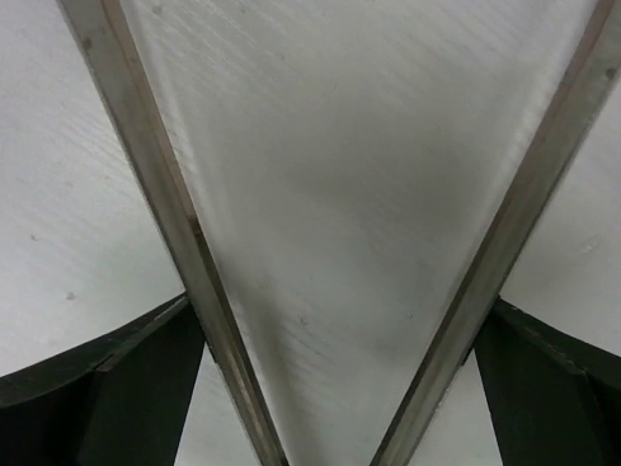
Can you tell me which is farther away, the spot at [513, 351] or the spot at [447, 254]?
My answer is the spot at [447, 254].
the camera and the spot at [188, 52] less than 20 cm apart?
Yep.
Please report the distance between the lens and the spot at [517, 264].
That's 13.9 cm.
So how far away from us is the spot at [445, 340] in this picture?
I'd say 15.2 cm.
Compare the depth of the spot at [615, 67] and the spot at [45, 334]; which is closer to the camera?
The spot at [615, 67] is the nearer one.
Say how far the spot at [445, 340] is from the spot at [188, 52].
That's roughly 10.8 cm.
